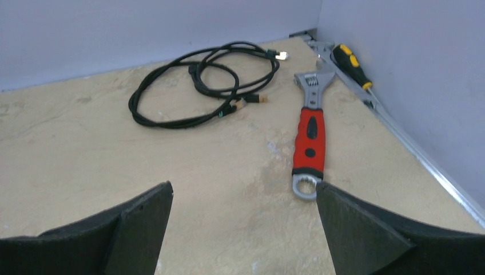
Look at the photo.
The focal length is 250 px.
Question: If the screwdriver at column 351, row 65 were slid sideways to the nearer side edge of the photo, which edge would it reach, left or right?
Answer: right

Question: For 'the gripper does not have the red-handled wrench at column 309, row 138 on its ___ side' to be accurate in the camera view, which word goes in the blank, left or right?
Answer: left

